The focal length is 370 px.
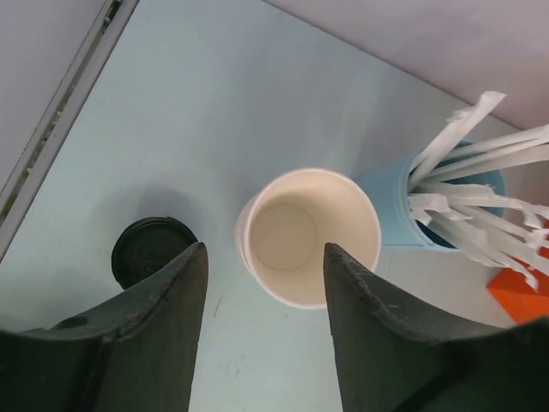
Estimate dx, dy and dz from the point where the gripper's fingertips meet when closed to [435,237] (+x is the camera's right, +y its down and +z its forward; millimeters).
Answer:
(152, 11, 193)

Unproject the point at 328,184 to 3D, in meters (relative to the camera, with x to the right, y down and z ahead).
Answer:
(0.038, -0.014, 0.256)

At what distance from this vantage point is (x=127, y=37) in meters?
0.458

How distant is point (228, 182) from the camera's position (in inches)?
18.05

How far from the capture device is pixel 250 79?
47.8 centimetres

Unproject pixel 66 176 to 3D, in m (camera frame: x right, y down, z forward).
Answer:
(-0.245, -0.035, 0.427)

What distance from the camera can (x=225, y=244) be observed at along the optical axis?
17.71 inches

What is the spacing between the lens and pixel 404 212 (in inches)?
13.11

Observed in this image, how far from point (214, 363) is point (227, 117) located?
0.301 metres

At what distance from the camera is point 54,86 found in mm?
458

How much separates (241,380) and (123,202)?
254mm

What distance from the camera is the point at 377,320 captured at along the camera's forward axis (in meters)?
0.075

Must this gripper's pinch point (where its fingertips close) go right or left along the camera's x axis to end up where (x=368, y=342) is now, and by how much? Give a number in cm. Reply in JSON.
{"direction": "right", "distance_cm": 2.4}

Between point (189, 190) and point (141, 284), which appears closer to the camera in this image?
point (141, 284)

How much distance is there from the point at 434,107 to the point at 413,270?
0.229 m

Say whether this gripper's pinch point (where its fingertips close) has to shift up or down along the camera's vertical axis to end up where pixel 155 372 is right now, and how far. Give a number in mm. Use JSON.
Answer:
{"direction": "down", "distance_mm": 17}

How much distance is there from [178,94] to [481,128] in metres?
0.421

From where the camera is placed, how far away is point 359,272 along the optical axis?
10.8 cm

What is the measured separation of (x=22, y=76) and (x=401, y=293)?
0.466m

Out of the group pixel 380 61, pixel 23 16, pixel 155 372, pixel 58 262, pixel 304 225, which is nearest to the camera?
pixel 155 372

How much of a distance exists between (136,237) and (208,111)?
0.180 metres

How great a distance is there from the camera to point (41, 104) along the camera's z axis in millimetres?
449

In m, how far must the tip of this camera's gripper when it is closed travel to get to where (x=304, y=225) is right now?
0.188

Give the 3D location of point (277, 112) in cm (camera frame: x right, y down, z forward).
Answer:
(0.4, -12.2, 47.9)

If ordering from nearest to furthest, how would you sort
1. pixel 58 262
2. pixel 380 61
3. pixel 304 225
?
pixel 304 225
pixel 58 262
pixel 380 61

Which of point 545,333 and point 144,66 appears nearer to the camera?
point 545,333

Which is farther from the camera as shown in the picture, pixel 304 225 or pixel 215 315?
pixel 215 315
